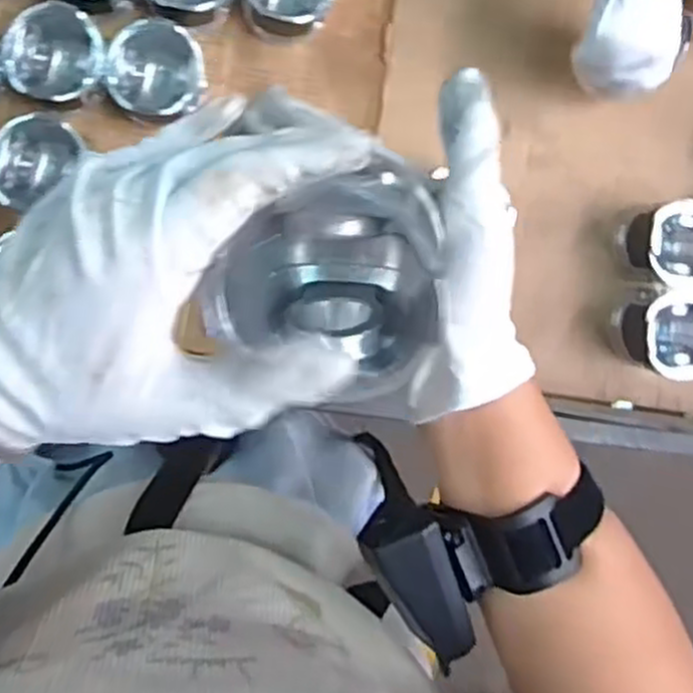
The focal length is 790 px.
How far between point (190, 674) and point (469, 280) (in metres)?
0.181

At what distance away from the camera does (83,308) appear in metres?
0.244

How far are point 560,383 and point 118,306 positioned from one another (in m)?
0.669

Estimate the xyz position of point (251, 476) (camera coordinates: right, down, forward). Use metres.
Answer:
(-0.060, 0.078, 0.529)

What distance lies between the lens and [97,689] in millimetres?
295

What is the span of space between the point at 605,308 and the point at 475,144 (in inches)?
22.06

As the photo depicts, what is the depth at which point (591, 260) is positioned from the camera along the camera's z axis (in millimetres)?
820

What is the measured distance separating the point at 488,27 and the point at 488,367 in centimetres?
56.4

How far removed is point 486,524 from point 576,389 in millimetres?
510

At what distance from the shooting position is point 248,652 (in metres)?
0.338

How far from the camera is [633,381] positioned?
0.847m

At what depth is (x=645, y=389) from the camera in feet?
2.800

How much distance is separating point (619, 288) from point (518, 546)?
0.541 meters

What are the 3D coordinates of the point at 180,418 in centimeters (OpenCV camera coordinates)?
(-5.0, 2.0, 24.9)

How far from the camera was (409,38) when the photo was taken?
767mm

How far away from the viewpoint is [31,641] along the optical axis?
327mm

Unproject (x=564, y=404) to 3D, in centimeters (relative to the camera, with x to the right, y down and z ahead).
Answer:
(23.2, 5.4, 85.6)

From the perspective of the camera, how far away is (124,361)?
0.244 m
